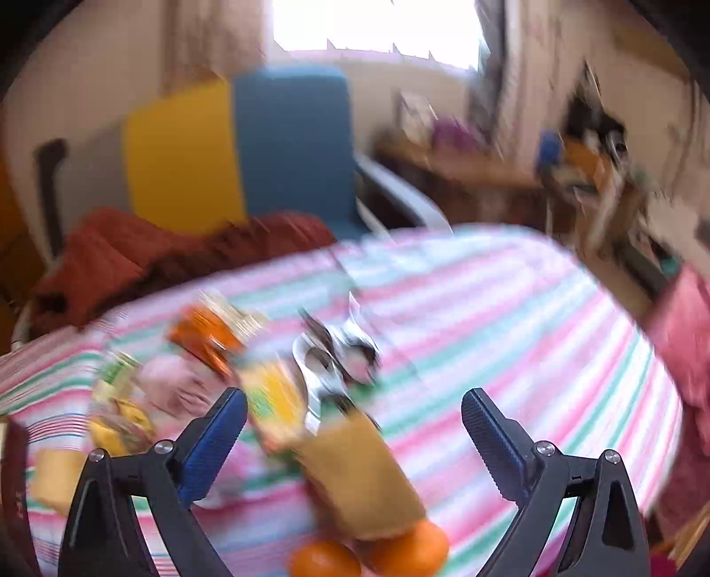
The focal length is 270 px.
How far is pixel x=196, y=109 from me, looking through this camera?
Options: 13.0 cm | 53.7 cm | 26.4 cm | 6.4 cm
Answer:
53.7 cm
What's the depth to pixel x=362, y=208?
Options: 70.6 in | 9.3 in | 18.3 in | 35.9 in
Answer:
35.9 in
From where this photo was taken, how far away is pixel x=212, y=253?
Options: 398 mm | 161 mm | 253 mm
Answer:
398 mm
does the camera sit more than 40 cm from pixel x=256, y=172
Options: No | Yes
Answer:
Yes
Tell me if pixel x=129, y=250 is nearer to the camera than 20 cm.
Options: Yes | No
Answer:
No
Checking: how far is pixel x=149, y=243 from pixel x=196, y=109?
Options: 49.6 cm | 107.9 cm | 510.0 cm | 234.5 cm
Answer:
49.6 cm
